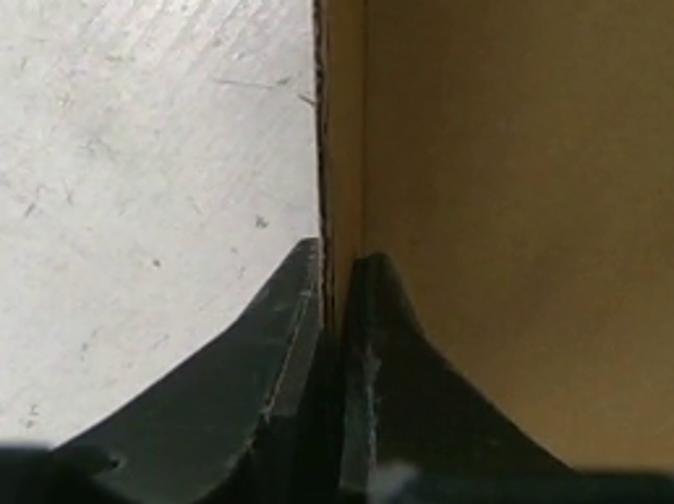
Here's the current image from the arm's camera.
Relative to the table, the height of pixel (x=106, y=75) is 0 cm.
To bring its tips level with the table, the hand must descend 4 cm.
